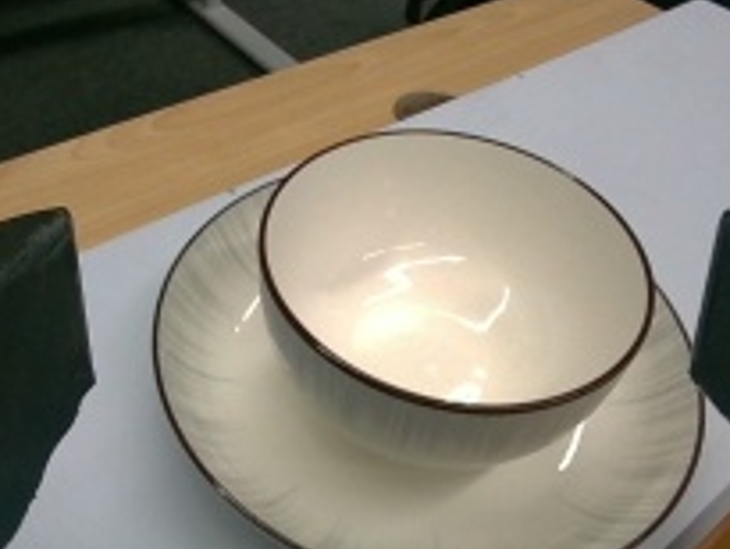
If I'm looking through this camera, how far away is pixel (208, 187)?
Pixel (208, 187) sits about 38cm away.

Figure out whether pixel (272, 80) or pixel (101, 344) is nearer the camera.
That's pixel (101, 344).

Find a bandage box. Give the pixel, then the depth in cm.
This image doesn't seem to have a bandage box in it.

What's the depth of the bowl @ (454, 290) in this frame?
The depth is 30cm.

